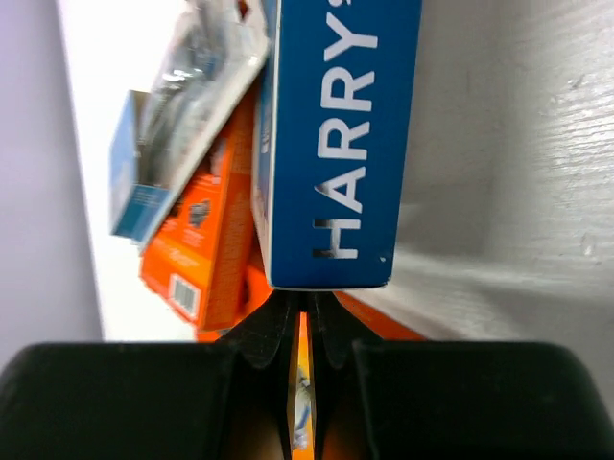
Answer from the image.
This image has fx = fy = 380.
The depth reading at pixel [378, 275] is 0.11 m.
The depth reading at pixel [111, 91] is 0.44 m.
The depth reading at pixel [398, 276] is 0.17 m.
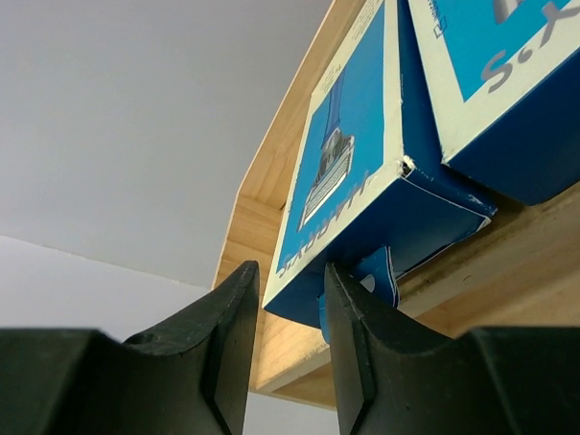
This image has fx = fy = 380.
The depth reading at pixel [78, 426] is 0.04 m.
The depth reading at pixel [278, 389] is 0.31 m.
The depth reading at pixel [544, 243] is 0.12 m.
